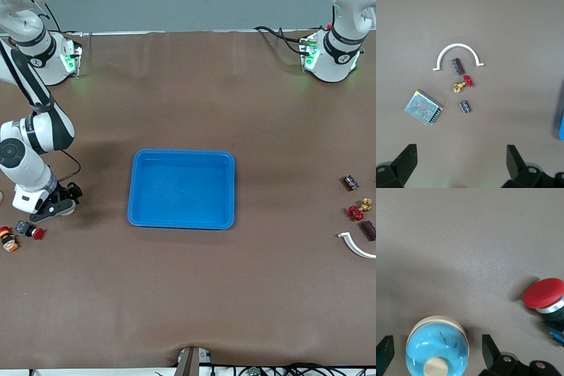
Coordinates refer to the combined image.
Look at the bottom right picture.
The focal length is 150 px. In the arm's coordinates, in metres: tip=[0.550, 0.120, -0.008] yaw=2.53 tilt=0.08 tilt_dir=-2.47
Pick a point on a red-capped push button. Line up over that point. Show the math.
Red-capped push button: at (545, 293)
Where the gripper would land: (437, 337)
Gap right in the picture ≈ 0.099 m
Gap up in the picture ≈ 0.050 m
Picture right, in the arm's axes = (cos(yaw), sin(yaw)) = (cos(2.53), sin(2.53)) = (-0.819, 0.574)
Picture up, in the arm's axes = (-sin(yaw), cos(yaw)) = (-0.574, -0.819)
Move = gap right × picture right + gap up × picture up = 0.099 × (-0.819, 0.574) + 0.050 × (-0.574, -0.819) = (-0.110, 0.016) m
Target = tip + move = (0.550, 0.120) + (-0.110, 0.016) = (0.440, 0.136) m
Length of the move = √((-0.110)² + 0.016²) = 0.111 m
Already lined up (within 0.02 m)? 0.111 ≥ 0.02, so no
